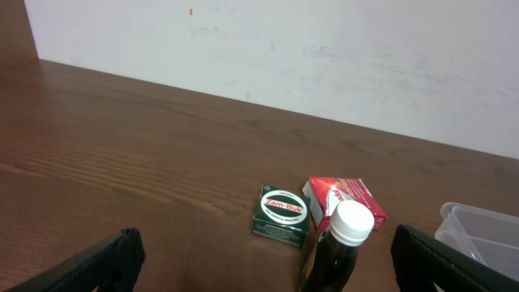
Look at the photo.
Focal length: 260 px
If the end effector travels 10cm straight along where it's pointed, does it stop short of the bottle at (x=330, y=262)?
No
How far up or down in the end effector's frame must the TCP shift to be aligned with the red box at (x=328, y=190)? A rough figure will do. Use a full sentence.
The up/down move of the end effector in its own frame that lines it up with the red box at (x=328, y=190) is 5in down.
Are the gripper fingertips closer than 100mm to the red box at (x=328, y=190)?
No
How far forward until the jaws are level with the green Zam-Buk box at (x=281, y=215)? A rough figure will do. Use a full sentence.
The remaining forward travel before the fingers are even with the green Zam-Buk box at (x=281, y=215) is 6in.
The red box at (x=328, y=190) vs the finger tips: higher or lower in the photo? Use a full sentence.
In the photo, the red box at (x=328, y=190) appears higher than the finger tips.
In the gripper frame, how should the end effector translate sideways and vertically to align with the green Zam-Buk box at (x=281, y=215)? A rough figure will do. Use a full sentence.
The sideways and vertical offset from the gripper's axis to the green Zam-Buk box at (x=281, y=215) is 1in to the right and 5in down.
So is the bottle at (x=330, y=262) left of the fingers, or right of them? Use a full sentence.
To reach the bottle at (x=330, y=262), the hand has to go right.
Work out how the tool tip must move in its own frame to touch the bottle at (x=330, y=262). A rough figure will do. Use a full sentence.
In the end effector's own frame, reaching the bottle at (x=330, y=262) takes a move of 2in to the right, 4in down and 3in forward.
